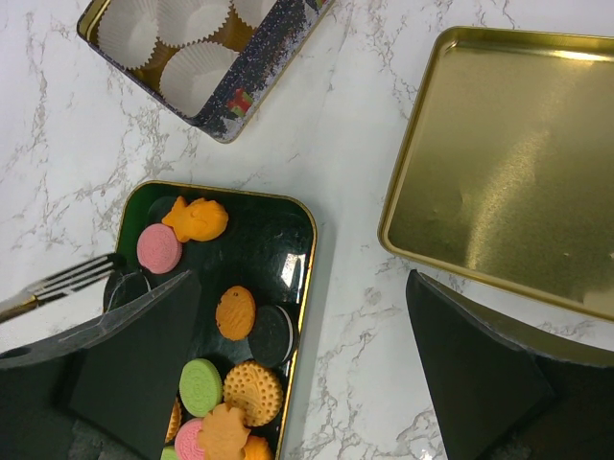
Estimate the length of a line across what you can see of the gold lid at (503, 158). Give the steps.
Actual size: about 17.9 cm
Edge pixels: (495, 285), (513, 31)
Size in the image = sqrt((513 - 495)^2 + (285 - 31)^2) = 255 px
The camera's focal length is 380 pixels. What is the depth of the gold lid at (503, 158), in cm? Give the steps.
Depth = focal length * actual size / size in the image = 380 * 17.9 / 255 = 26.7 cm
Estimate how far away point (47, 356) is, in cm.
7.2
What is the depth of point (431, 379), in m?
0.122
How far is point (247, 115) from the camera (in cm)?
32.2
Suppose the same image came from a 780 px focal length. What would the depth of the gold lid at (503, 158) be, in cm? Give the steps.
Depth = focal length * actual size / size in the image = 780 * 17.9 / 255 = 54.8 cm
